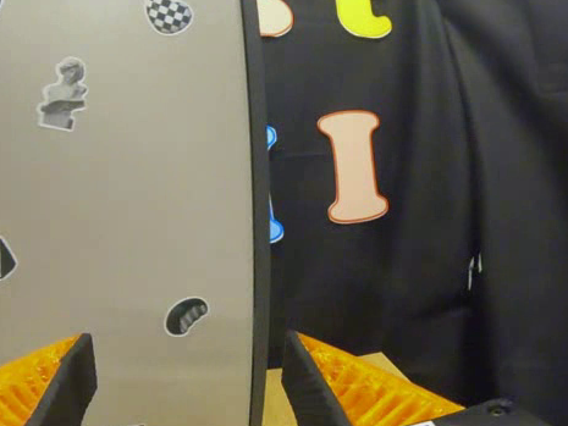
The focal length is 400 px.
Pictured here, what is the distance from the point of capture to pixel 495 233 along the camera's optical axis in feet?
2.97

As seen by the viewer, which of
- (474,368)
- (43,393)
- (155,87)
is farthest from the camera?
(474,368)

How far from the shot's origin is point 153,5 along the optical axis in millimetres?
276

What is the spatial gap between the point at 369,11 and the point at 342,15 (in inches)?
4.05

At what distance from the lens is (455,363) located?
3.177 feet

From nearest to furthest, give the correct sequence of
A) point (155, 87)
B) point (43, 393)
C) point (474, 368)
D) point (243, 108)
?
point (43, 393) → point (155, 87) → point (243, 108) → point (474, 368)

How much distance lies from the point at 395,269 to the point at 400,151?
0.35 metres

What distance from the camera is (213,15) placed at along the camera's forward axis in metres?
0.31

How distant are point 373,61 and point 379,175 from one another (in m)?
0.36

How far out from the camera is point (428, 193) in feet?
3.37

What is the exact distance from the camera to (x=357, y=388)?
0.11m

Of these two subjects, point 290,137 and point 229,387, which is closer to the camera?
point 229,387

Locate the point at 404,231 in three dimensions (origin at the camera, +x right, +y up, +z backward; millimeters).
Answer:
(333, -60, -1032)

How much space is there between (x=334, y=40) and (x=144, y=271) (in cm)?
91.4

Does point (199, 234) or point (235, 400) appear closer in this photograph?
point (199, 234)

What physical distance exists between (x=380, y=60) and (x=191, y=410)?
103.7 centimetres

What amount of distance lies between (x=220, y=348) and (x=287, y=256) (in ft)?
1.89

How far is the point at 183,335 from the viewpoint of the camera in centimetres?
34.0

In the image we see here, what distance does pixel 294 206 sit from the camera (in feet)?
3.07

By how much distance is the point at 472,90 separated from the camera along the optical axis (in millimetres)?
963

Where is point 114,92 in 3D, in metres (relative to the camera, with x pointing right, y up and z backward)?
(-0.129, 0.107, -0.269)

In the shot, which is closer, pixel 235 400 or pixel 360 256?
pixel 235 400

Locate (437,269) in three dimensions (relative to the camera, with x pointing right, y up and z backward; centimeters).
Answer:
(42.8, -17.7, -100.8)
